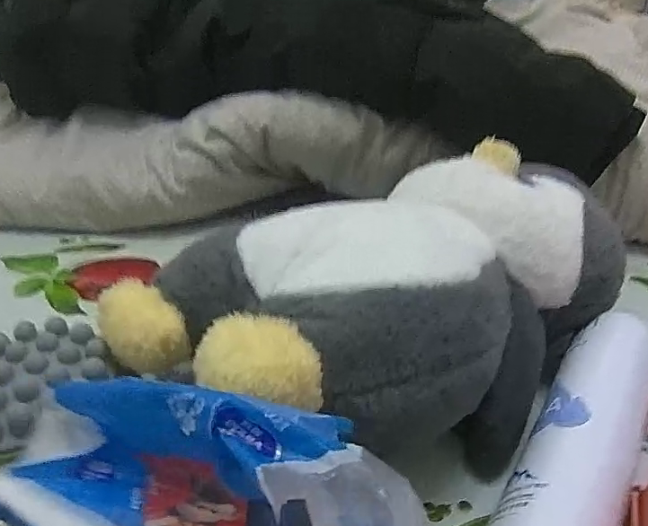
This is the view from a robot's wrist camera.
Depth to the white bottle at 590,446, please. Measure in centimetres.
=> 28 centimeters
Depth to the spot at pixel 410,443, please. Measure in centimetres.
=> 28 centimeters
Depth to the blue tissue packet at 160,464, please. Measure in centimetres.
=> 19 centimeters
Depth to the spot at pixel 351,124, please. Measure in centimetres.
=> 51 centimeters
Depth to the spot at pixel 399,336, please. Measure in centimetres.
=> 26 centimeters
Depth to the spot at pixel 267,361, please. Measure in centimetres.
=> 24 centimeters
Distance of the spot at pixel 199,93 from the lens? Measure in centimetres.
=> 57 centimeters
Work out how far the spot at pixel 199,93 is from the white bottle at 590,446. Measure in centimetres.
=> 44 centimeters
